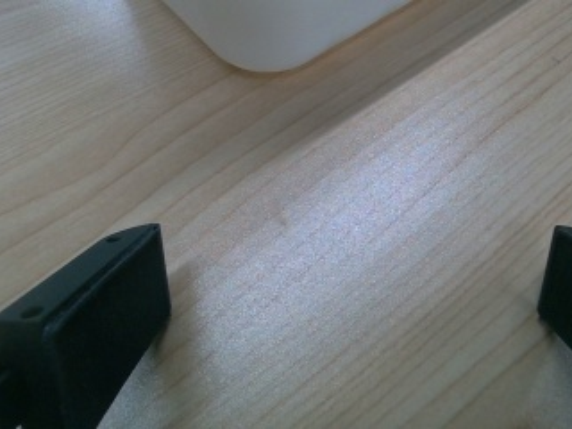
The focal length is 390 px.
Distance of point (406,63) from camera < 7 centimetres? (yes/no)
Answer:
no
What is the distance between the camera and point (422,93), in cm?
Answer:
~12.7 centimetres
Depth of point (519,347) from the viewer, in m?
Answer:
~0.090 metres
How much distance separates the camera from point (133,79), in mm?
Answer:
~141 millimetres
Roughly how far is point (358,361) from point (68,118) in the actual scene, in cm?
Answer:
~12.0 centimetres
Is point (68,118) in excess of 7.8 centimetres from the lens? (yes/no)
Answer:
yes
